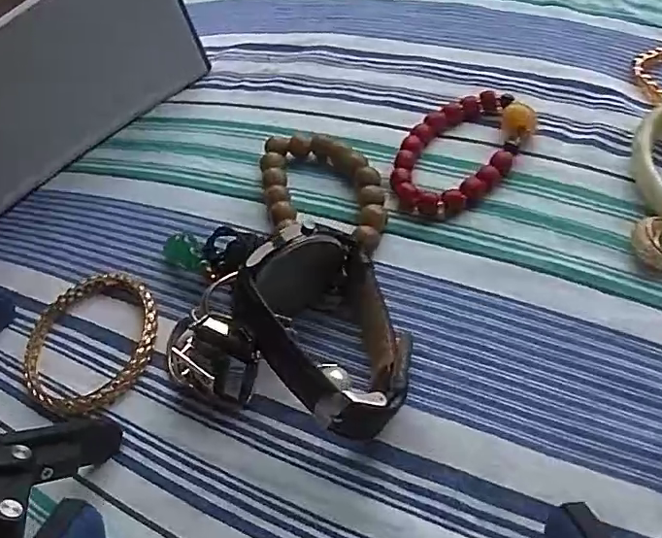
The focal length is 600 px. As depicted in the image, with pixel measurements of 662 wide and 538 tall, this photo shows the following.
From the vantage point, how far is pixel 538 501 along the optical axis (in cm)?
17.1

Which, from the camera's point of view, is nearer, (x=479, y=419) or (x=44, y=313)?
(x=479, y=419)

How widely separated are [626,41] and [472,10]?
104 millimetres

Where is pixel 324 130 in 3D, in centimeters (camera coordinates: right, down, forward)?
(-0.3, -7.4, 31.2)

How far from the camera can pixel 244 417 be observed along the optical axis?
0.211m

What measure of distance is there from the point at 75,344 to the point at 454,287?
16.8cm

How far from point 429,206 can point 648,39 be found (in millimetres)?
212

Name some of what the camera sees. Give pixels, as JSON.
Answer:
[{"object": "black watch", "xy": [319, 323]}]

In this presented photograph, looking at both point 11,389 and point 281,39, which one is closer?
point 11,389

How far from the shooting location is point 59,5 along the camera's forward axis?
0.276 meters

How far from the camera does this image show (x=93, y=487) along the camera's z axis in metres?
0.202

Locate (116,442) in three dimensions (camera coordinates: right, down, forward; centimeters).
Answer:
(-8.0, 6.3, 20.6)

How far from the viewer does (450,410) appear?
197mm

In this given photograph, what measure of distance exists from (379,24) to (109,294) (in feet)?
0.800

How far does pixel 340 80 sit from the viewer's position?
0.339 meters

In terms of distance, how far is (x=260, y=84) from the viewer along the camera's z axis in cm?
35.3

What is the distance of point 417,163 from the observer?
277 millimetres

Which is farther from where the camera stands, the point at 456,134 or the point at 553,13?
the point at 553,13
